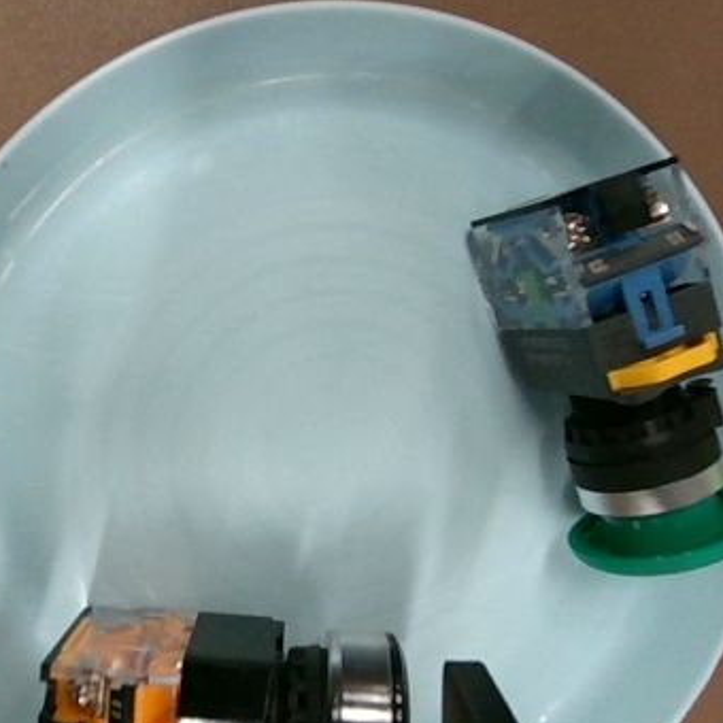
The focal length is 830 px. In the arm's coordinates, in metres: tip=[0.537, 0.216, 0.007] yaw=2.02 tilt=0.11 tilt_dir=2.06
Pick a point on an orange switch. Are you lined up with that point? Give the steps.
Orange switch: pixel (207, 719)
Spot straight below the gripper: (203, 682)
Gap right in the picture ≈ 0.000 m
Gap up in the picture ≈ 0.002 m
Picture right, in the arm's axes = (cos(yaw), sin(yaw)) = (cos(2.02), sin(2.02)) = (-0.434, 0.901)
Picture up, in the arm's axes = (-sin(yaw), cos(yaw)) = (-0.901, -0.434)
Move = gap right * picture right + gap up * picture up = 0.000 * (-0.434, 0.901) + 0.002 * (-0.901, -0.434) = (-0.002, -0.001) m
Goal = tip + move = (0.537, 0.216) + (-0.002, -0.001) = (0.535, 0.215) m
Length of the move = sqrt((-0.002)^2 + (-0.001)^2) = 0.002 m
Lined up (within 0.02 m)? 0.002 < 0.02, so yes
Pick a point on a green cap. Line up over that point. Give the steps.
Green cap: pixel (670, 536)
Spot straight below the gripper: (203, 682)
Gap right in the picture ≈ 0.093 m
Gap up in the picture ≈ 0.027 m
Picture right, in the arm's axes = (cos(yaw), sin(yaw)) = (cos(2.02), sin(2.02)) = (-0.434, 0.901)
Picture up, in the arm's axes = (-sin(yaw), cos(yaw)) = (-0.901, -0.434)
Move = gap right * picture right + gap up * picture up = 0.093 * (-0.434, 0.901) + 0.027 * (-0.901, -0.434) = (-0.065, 0.072) m
Goal = tip + move = (0.537, 0.216) + (-0.065, 0.072) = (0.472, 0.288) m
Length of the move = sqrt((-0.065)^2 + 0.072^2) = 0.097 m
Lined up to begin with (within 0.02 m)? 0.097 >= 0.02, so no
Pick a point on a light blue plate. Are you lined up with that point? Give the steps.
Light blue plate: pixel (207, 277)
Spot straight below the gripper: (203, 682)
Gap right in the picture ≈ 0.004 m
Gap up in the picture ≈ 0.080 m
Picture right, in the arm's axes = (cos(yaw), sin(yaw)) = (cos(2.02), sin(2.02)) = (-0.434, 0.901)
Picture up, in the arm's axes = (-sin(yaw), cos(yaw)) = (-0.901, -0.434)
Move = gap right * picture right + gap up * picture up = 0.004 * (-0.434, 0.901) + 0.080 * (-0.901, -0.434) = (-0.074, -0.031) m
Goal = tip + move = (0.537, 0.216) + (-0.074, -0.031) = (0.463, 0.185) m
Length of the move = sqrt((-0.074)^2 + (-0.031)^2) = 0.080 m
Lined up (within 0.02 m)? 0.080 >= 0.02, so no
